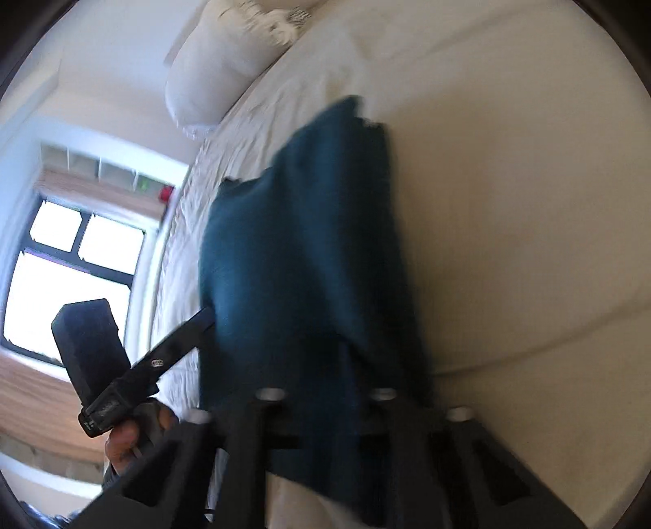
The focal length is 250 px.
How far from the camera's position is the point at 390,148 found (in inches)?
5.98

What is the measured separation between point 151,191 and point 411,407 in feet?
9.18

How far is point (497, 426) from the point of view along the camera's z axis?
0.232ft

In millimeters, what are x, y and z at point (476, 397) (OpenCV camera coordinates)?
(63, 48, 82)

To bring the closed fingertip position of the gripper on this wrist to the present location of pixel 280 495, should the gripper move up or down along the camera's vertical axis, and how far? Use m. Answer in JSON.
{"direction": "down", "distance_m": 0.126}

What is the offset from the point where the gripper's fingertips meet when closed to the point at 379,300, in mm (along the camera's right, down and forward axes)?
(24, -28, -14)

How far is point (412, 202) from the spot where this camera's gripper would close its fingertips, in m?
0.09

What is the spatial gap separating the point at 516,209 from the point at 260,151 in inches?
14.26

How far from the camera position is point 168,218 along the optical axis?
5.741 ft

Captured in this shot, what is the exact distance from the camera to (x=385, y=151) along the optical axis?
15.1 cm

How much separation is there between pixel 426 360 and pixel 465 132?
0.13 m

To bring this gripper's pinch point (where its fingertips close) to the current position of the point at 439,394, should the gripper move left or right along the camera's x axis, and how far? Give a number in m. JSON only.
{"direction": "right", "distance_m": 0.049}

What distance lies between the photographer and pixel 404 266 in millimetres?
122

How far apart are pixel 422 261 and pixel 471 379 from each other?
61 millimetres

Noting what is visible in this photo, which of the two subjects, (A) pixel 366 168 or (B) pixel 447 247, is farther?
(A) pixel 366 168

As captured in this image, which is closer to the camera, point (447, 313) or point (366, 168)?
point (447, 313)

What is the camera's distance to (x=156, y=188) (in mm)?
1985

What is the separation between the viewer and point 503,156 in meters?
0.09

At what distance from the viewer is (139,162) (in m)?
1.55

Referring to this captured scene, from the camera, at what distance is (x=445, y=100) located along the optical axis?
12.5cm

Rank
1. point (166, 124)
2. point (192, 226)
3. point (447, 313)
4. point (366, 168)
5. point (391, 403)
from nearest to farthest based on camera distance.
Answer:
point (391, 403)
point (447, 313)
point (366, 168)
point (192, 226)
point (166, 124)

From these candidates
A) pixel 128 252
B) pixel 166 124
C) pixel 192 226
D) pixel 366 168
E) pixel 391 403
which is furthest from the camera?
pixel 128 252

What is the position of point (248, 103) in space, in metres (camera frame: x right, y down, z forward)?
(-0.245, -0.568, 0.625)

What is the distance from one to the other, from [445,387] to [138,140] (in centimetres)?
239.1

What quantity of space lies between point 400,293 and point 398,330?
0.02 m

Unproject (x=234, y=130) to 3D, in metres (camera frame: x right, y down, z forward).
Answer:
(-0.261, -0.435, 0.593)
